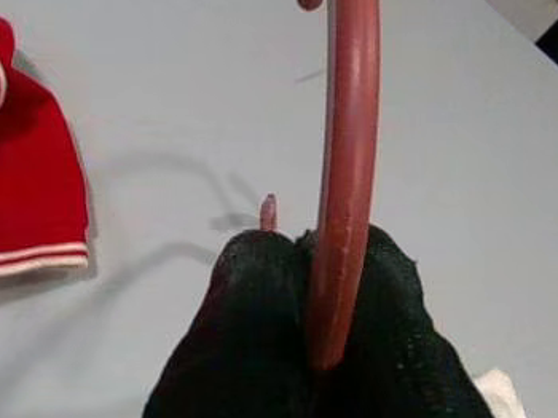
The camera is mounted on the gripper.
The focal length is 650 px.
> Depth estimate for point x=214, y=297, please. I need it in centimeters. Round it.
7 centimeters
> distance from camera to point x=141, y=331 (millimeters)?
253 millimeters
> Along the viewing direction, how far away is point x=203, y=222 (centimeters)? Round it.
30 centimeters
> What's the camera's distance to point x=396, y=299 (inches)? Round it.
3 inches
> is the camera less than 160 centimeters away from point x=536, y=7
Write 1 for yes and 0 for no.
1
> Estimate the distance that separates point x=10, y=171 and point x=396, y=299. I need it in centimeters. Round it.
22 centimeters
